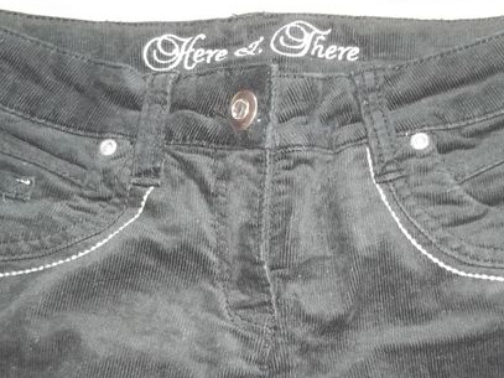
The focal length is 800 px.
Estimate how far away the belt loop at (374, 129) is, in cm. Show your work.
Edges: (370, 69), (391, 174)
Actual size ≈ 5.4 cm
Size in pixels = √((391 − 370)² + (174 − 69)²) = 107 px
Distance from the camera = focal length × actual size / size in pixels = 800 × 5.4 / 107 = 40.4 cm
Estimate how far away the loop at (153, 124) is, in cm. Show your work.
Edges: (159, 73), (145, 187)
Actual size ≈ 5.8 cm
Size in pixels = √((159 − 145)² + (187 − 73)²) = 115 px
Distance from the camera = focal length × actual size / size in pixels = 800 × 5.8 / 115 = 40.3 cm
